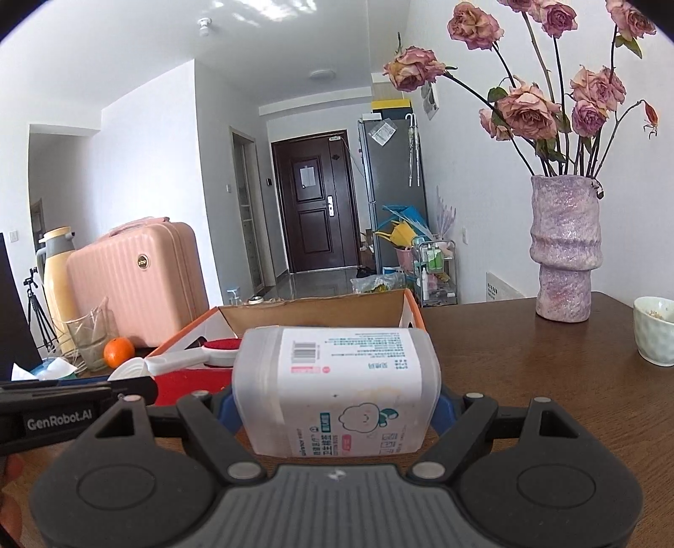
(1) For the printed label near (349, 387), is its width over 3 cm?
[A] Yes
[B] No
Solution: [A] Yes
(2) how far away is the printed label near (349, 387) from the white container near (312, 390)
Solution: 1.3 cm
